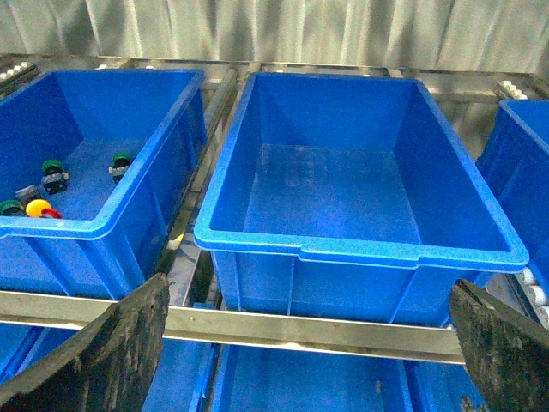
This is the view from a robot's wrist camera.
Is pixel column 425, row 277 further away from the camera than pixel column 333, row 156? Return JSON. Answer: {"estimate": false}
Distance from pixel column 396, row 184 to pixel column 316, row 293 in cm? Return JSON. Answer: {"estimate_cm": 38}
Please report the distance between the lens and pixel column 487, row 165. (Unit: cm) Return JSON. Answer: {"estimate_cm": 66}
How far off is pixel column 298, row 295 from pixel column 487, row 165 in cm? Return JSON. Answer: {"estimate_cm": 49}
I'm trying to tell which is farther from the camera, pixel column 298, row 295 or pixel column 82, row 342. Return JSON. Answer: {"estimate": "pixel column 298, row 295"}
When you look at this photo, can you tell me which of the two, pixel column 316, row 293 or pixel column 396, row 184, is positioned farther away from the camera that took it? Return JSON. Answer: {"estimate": "pixel column 396, row 184"}
